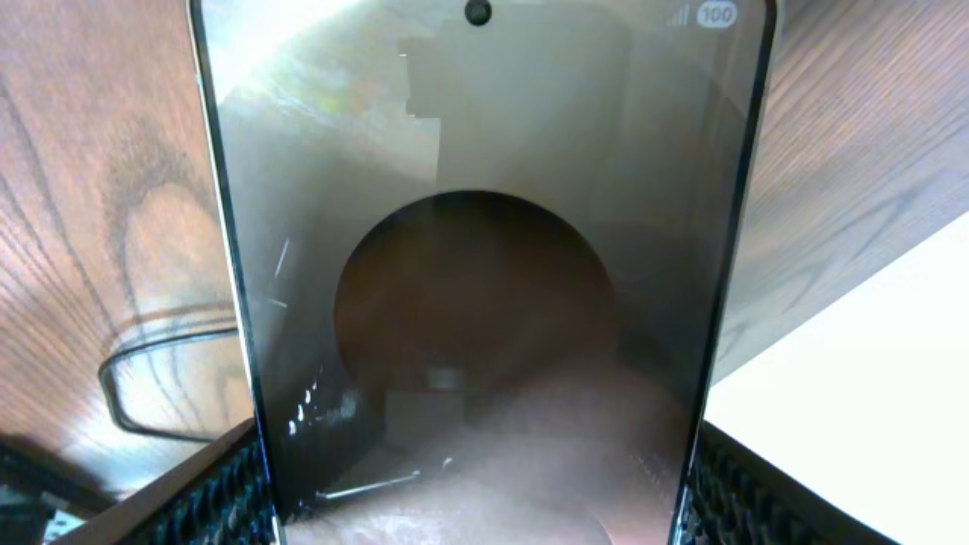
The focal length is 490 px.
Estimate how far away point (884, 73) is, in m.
0.241
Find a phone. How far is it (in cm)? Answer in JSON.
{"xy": [482, 152], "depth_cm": 7.0}
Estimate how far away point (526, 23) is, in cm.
6.5
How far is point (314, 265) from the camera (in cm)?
7.6
